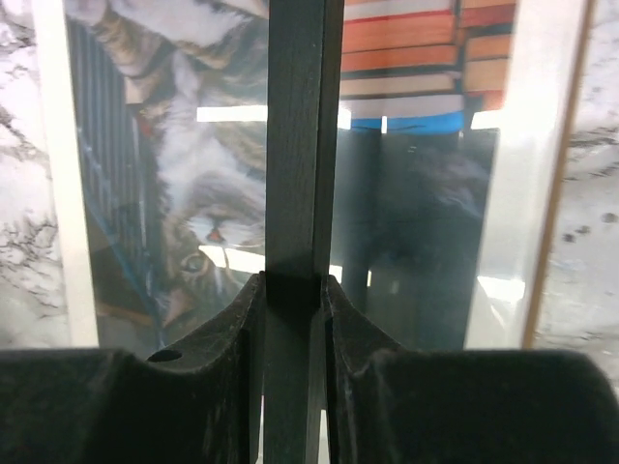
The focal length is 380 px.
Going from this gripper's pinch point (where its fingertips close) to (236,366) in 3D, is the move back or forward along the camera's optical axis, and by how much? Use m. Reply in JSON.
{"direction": "back", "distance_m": 0.066}

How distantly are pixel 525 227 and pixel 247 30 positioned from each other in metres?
0.177

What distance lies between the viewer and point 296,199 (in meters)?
0.132

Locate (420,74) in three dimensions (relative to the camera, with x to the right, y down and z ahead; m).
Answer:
(0.053, -0.078, 0.184)

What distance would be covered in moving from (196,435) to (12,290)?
331 millimetres

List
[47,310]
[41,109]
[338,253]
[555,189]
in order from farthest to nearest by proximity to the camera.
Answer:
1. [47,310]
2. [41,109]
3. [338,253]
4. [555,189]

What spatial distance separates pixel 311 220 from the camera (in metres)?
0.132

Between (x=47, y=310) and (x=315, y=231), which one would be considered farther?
(x=47, y=310)

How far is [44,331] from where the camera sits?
30.3 centimetres

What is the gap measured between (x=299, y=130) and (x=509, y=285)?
140mm

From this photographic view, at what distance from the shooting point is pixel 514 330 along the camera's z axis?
0.652 ft

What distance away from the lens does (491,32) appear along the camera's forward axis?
172mm

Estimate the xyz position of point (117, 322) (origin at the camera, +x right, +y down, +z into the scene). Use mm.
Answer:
(-144, 64, 277)

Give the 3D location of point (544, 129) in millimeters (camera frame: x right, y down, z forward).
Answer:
(108, -49, 175)

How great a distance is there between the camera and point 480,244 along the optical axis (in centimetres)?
19.4

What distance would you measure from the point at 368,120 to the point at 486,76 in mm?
58

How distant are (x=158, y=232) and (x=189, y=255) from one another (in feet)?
0.086

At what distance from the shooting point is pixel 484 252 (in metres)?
0.194

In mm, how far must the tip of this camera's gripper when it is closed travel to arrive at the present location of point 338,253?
71

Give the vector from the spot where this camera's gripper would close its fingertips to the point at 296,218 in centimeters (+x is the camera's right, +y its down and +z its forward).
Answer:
(0.0, -2.5, -1.5)

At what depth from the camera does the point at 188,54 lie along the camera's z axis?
21.5 centimetres

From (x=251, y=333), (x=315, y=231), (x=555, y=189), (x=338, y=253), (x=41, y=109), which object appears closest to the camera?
(x=251, y=333)

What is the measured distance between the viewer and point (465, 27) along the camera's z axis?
0.174 m

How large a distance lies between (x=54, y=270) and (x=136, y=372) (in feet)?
0.987

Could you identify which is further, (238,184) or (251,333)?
(238,184)

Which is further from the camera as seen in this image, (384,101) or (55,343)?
(55,343)

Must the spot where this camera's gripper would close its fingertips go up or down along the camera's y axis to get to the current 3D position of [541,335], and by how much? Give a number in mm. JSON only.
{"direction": "down", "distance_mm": 33}
